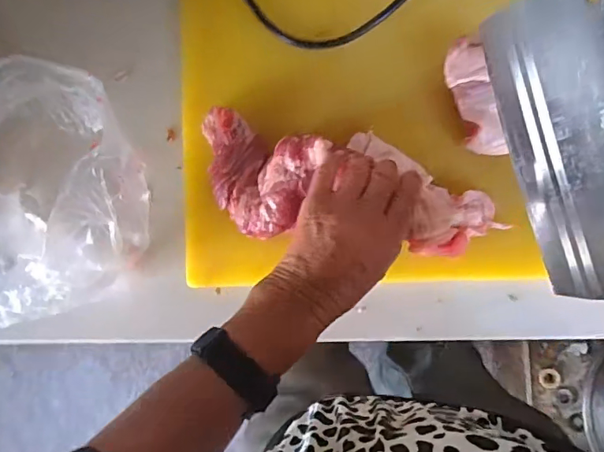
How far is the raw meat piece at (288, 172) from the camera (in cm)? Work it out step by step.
Endpoints: (208, 172), (511, 227)
Actual span ≈ 28.0 cm
Span in pixels = √((511 − 208)² + (227 − 172)²) = 308 px
Focal length ≈ 480 px
Depth = focal length × actual span / span in pixels = 480 × 28.0 / 308 = 43.6 cm
